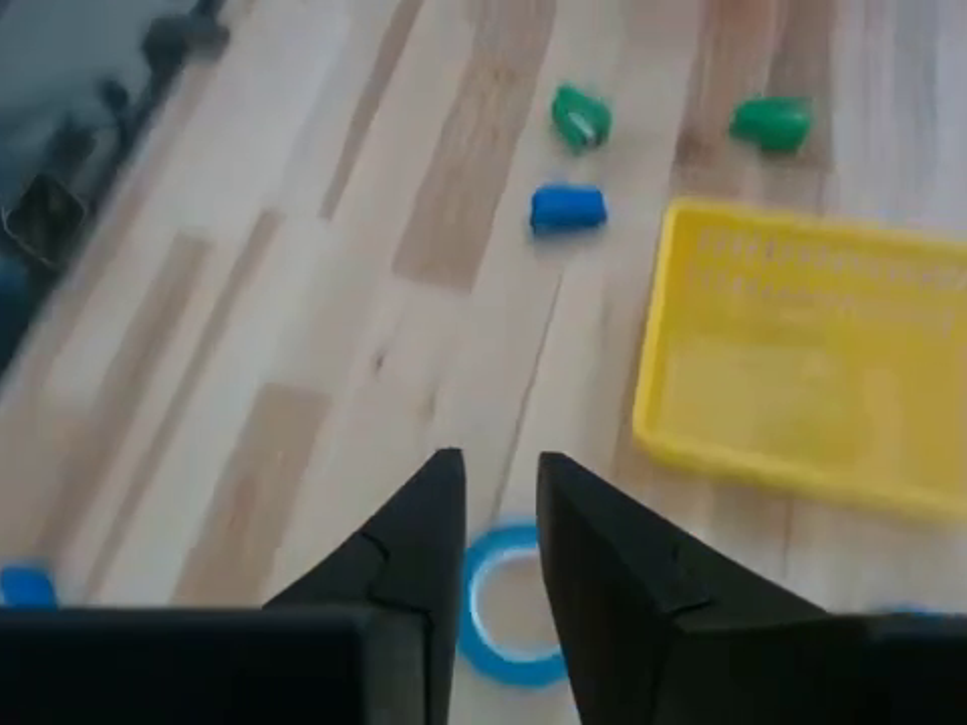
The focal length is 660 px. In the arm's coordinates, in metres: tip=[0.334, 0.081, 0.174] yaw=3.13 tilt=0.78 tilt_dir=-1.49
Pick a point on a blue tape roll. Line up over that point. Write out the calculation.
Blue tape roll: at (508, 542)
Where the gripper would land: (504, 587)
Offset right in the image ≈ 0.003 m
Offset up in the image ≈ 0.017 m
Image right, in the arm's axes = (cos(yaw), sin(yaw)) = (cos(3.13), sin(3.13)) = (-1.000, 0.012)
Image up, in the arm's axes = (-sin(yaw), cos(yaw)) = (-0.012, -1.000)
Move = offset right · image right + offset up · image up = 0.003 · (-1.000, 0.012) + 0.017 · (-0.012, -1.000) = (-0.003, -0.017) m
New position = tip + move = (0.334, 0.081) + (-0.003, -0.017) = (0.331, 0.064) m
Distance to move = √((-0.003)² + (-0.017)²) = 0.017 m
Lined up before moving (within 0.02 m)? 0.017 < 0.02, so yes
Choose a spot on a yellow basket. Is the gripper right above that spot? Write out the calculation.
Yellow basket: at (863, 365)
Where the gripper would land: (504, 587)
Offset right in the image ≈ 0.170 m
Offset up in the image ≈ 0.097 m
Image right, in the arm's axes = (cos(yaw), sin(yaw)) = (cos(3.13), sin(3.13)) = (-1.000, 0.012)
Image up, in the arm's axes = (-sin(yaw), cos(yaw)) = (-0.012, -1.000)
Move = offset right · image right + offset up · image up = 0.170 · (-1.000, 0.012) + 0.097 · (-0.012, -1.000) = (-0.171, -0.095) m
New position = tip + move = (0.334, 0.081) + (-0.171, -0.095) = (0.163, -0.014) m
Distance to move = √((-0.171)² + (-0.095)²) = 0.196 m
Lined up (within 0.02 m)? 0.196 ≥ 0.02, so no
